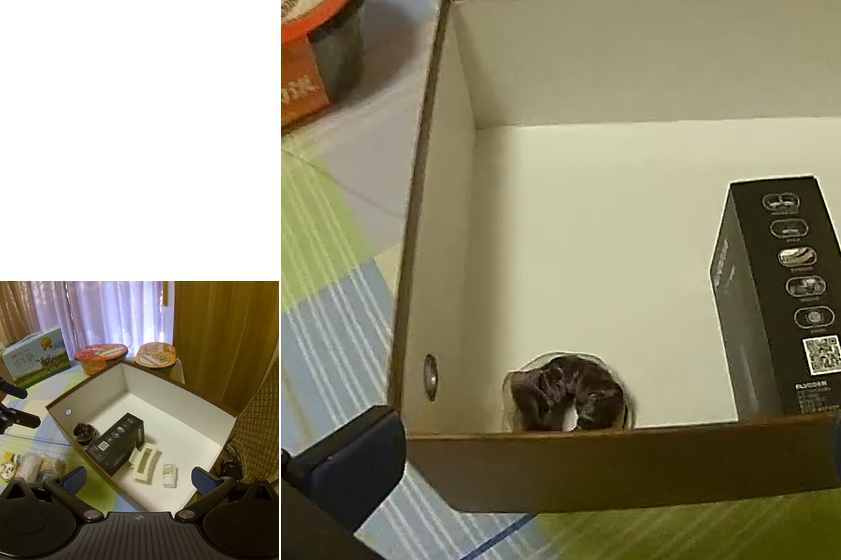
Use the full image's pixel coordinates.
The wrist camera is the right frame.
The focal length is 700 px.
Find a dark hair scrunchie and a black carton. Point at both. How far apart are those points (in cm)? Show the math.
Dark hair scrunchie: pixel (566, 391), depth ~ 31.1 cm
Black carton: pixel (790, 296), depth ~ 28.6 cm
Difference in the image plane ~ 10.6 cm
Depth difference = 31.1 - 28.6 = 2.5 cm
Distance = sqrt(difference in the image plane**2 + depth difference**2) = sqrt(10.6**2 + 2.5**2) = 10.9 cm
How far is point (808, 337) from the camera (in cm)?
27.5
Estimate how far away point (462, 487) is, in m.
0.262
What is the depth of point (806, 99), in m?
0.435
